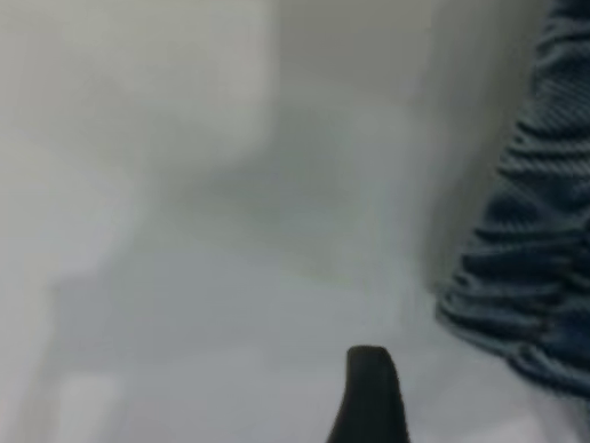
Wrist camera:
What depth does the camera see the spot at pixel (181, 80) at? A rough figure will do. Roughly 128 millimeters
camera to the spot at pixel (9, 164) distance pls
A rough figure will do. Roughly 131 millimeters
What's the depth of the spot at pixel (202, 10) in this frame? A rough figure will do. Roughly 124 millimeters
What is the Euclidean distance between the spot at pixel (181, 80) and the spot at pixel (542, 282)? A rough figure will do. Roughly 74 millimeters
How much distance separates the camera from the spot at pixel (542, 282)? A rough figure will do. Roughly 126 millimeters
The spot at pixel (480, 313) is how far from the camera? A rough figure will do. Roughly 129 millimeters
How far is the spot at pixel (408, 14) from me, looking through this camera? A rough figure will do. Roughly 127 millimeters
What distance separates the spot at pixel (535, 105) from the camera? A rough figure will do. Roughly 118 millimeters
